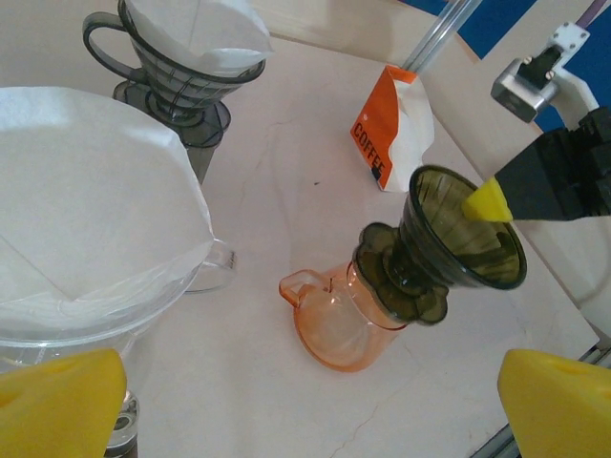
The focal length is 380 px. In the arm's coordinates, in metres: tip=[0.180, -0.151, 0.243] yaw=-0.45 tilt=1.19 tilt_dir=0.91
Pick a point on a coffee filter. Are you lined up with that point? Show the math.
Coffee filter: at (86, 210)
Going straight down, the gripper lands: below the image
Offset right in the image ~ -0.072 m
Offset up in the image ~ 0.069 m
Image right, in the arm's axes = (cos(yaw), sin(yaw)) = (cos(-0.45), sin(-0.45)) = (0.900, -0.435)
Image up, in the arm's axes = (-sin(yaw), cos(yaw)) = (0.435, 0.900)
Move = offset right * image right + offset up * image up = -0.072 * (0.900, -0.435) + 0.069 * (0.435, 0.900) = (-0.035, 0.093) m
New position = tip + move = (0.180, -0.151) + (-0.035, 0.093) = (0.145, -0.058) m
Distance to move = sqrt((-0.035)**2 + 0.093**2) = 0.099 m
Lined up (within 0.02 m)? 0.099 >= 0.02, so no
